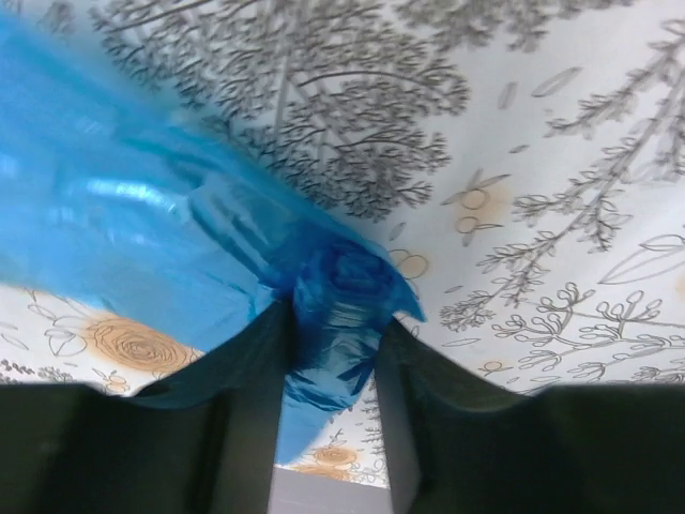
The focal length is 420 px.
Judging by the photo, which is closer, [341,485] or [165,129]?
[165,129]

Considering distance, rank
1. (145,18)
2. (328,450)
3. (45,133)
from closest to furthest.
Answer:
(145,18)
(45,133)
(328,450)

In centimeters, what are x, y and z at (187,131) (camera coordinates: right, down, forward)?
(-3.6, -3.2, 10.3)

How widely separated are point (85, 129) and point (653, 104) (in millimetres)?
133

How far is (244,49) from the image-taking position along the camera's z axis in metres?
0.088

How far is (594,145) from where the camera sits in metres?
0.099

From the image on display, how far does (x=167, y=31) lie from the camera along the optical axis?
87 mm

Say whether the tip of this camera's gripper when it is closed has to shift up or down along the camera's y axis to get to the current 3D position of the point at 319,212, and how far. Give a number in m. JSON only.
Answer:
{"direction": "up", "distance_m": 0.032}

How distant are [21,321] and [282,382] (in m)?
0.121

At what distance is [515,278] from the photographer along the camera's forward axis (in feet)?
0.440

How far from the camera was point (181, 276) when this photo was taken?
14.3cm

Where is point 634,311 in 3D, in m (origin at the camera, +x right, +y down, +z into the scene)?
(0.103, 0.017, 0.142)

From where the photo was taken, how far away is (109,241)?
13.3cm

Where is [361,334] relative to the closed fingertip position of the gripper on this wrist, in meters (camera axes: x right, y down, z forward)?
(0.009, 0.004, -0.024)

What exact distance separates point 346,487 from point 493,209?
30.6 cm

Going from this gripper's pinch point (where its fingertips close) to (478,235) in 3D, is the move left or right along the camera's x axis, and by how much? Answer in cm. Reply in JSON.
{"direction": "right", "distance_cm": 4.3}

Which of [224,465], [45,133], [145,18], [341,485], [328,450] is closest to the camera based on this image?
[224,465]

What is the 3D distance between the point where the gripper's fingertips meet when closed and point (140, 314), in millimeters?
75

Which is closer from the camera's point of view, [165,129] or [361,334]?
[165,129]

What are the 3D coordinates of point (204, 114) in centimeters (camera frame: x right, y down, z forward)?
(-3.1, -3.5, 10.0)

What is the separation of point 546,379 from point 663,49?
0.442 ft

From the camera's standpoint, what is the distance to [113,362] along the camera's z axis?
0.627 feet

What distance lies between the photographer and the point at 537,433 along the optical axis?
3.7 cm

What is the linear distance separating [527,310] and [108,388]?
0.649 ft

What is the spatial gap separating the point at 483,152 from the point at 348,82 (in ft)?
0.122

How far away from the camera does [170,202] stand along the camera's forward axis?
0.393ft

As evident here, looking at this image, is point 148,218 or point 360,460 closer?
point 148,218
